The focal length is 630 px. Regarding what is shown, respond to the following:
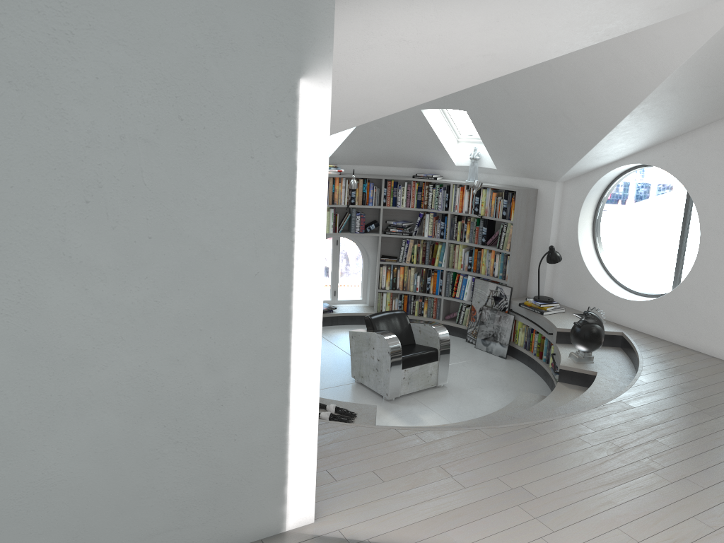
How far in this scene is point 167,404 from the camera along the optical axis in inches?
106

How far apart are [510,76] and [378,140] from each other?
8.27 ft

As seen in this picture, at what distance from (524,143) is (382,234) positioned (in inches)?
93.2

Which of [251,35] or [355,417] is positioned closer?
[251,35]

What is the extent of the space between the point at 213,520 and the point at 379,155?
6.02 meters

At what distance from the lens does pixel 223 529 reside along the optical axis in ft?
9.72

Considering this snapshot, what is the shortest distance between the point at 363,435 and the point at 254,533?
124cm

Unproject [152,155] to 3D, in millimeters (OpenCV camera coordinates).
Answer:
(-823, -380, 2459)

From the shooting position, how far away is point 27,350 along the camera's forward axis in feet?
7.75

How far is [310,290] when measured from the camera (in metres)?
2.95

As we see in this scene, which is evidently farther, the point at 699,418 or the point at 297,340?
the point at 699,418

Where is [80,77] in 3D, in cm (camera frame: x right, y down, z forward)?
(-102, -64, 228)

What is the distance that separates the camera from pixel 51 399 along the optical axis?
2446 mm

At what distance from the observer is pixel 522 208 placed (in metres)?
7.58

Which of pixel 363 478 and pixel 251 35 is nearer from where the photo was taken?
pixel 251 35

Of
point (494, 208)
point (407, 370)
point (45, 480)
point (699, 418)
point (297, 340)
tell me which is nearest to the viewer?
point (45, 480)

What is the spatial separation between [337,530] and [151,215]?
1844mm

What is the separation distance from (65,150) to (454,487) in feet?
8.90

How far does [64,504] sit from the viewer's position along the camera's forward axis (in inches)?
101

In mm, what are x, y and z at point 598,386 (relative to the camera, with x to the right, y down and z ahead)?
(2128, 1203, 5638)

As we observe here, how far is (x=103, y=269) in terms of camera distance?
2.45 meters

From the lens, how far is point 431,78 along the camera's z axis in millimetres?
3861

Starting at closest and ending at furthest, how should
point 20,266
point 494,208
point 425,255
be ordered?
1. point 20,266
2. point 494,208
3. point 425,255
